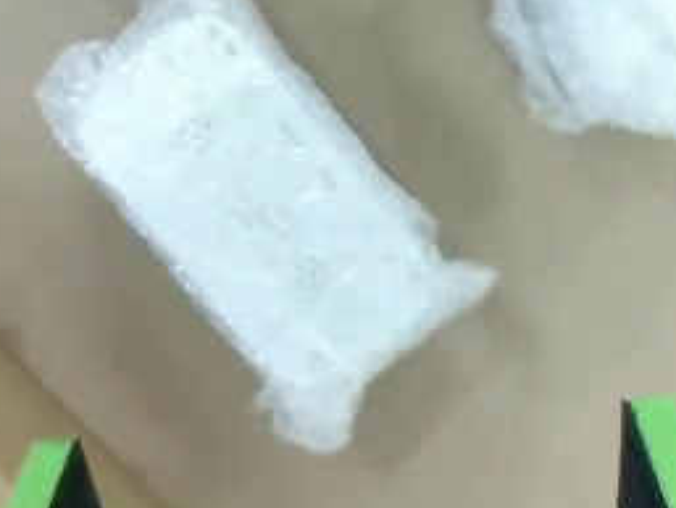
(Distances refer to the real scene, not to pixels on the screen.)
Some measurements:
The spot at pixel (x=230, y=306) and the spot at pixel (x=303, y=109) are 7.5 centimeters apart.
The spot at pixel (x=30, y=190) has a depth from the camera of 38.6 centimeters.
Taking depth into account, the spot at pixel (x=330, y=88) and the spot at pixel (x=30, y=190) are 13.3 centimeters apart.
